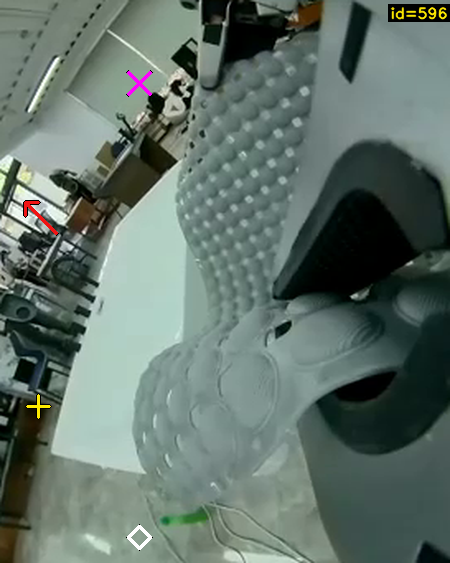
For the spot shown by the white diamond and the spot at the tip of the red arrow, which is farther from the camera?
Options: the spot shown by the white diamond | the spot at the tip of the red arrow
the spot at the tip of the red arrow
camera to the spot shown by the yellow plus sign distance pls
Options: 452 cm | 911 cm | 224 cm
224 cm
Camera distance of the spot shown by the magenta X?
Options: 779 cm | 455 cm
455 cm
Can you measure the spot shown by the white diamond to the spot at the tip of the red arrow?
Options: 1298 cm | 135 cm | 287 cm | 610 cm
610 cm
